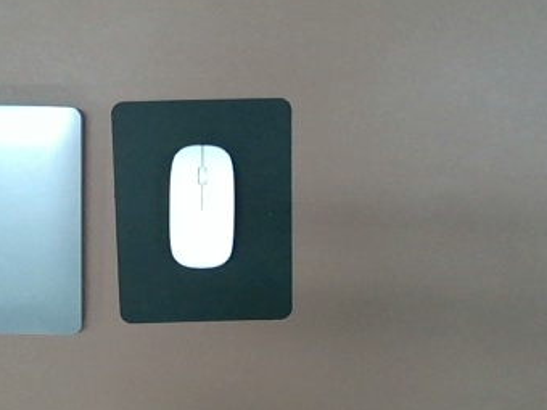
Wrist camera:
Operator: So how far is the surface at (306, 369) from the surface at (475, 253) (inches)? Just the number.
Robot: 7.8
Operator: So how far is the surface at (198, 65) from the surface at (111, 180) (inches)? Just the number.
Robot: 5.2
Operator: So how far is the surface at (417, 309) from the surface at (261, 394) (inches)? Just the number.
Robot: 6.8
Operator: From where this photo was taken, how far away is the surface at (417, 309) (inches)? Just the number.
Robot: 24.4
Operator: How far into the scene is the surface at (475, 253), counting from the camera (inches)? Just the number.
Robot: 24.5
